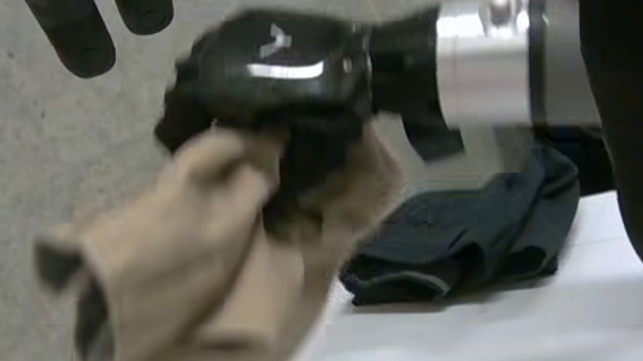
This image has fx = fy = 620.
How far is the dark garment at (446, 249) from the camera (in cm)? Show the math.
Actual size ≈ 26.9 cm
Edges: (348, 289), (579, 196)
Size in the image = √((579 − 348)² + (289 − 196)²) = 249 px
Depth = focal length × actual size / size in the image = 620 × 26.9 / 249 = 67.0 cm
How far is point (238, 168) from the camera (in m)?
0.34
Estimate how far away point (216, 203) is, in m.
0.32
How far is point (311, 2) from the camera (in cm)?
117.9
